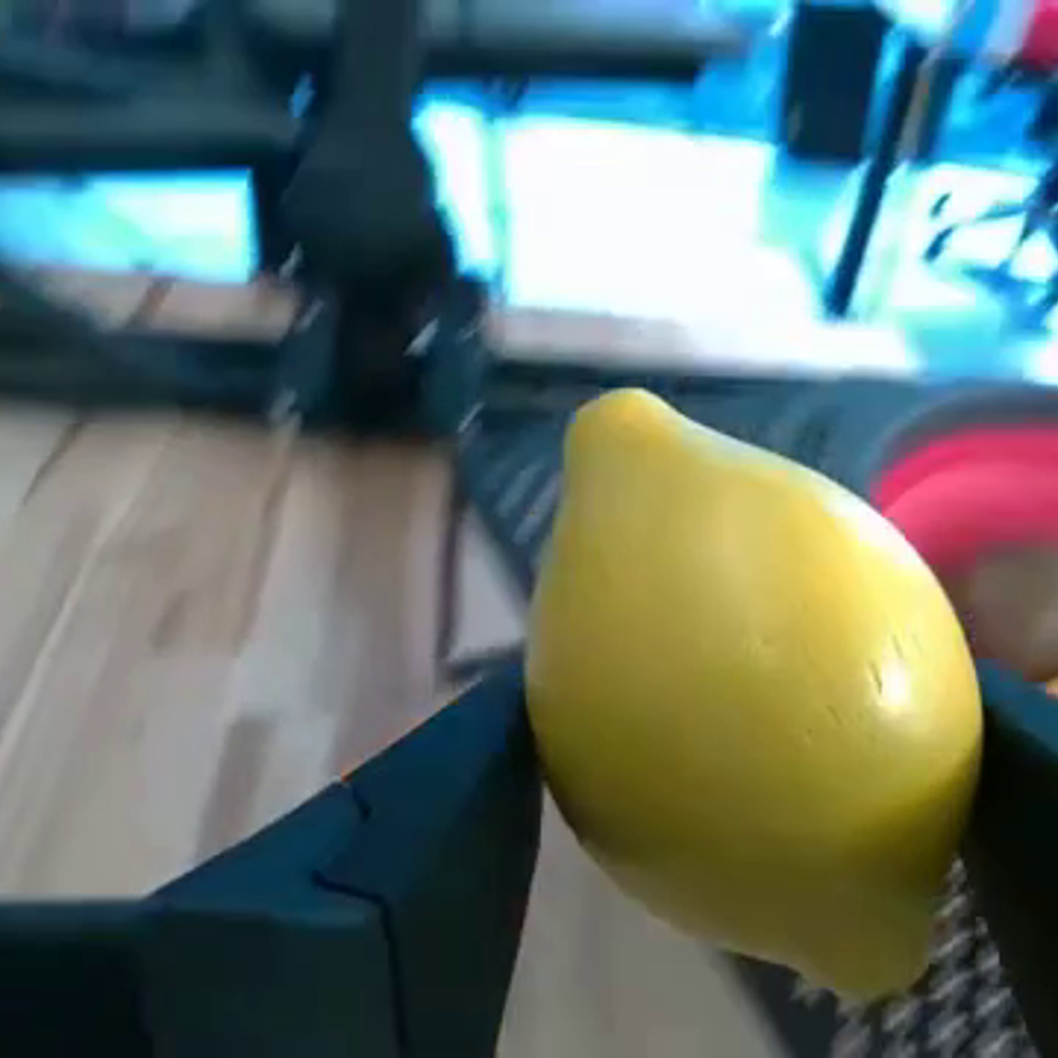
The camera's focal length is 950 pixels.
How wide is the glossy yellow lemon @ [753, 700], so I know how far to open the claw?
45 millimeters

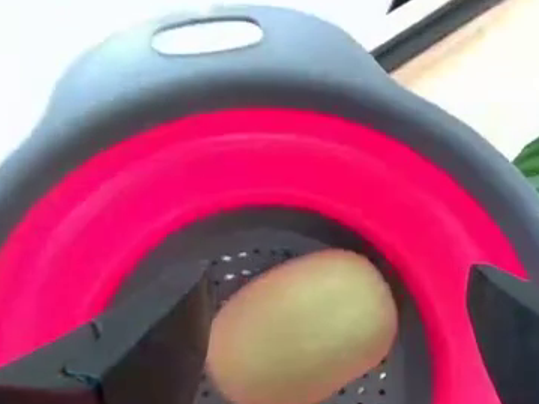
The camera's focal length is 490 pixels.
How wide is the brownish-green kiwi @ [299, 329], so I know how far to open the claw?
48 millimeters

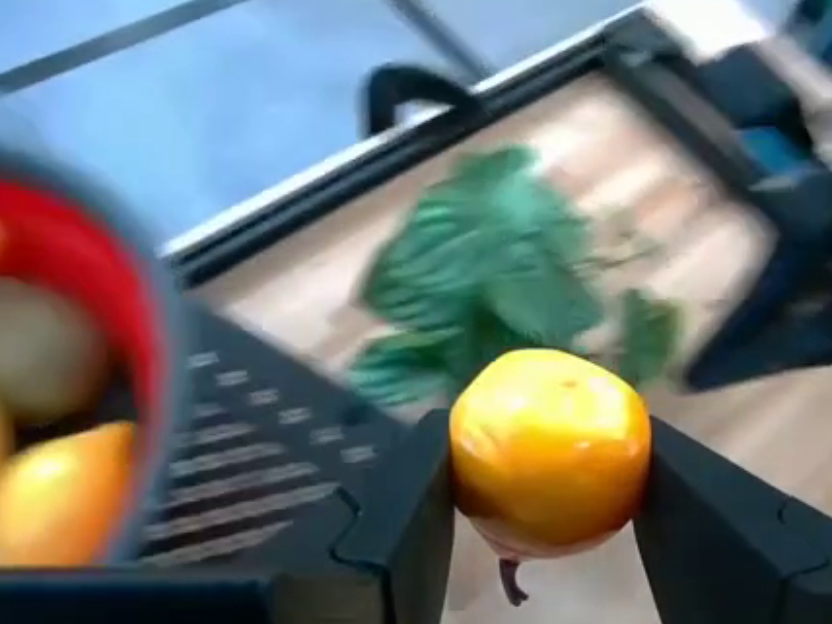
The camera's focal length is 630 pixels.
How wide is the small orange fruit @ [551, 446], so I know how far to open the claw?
30 millimeters

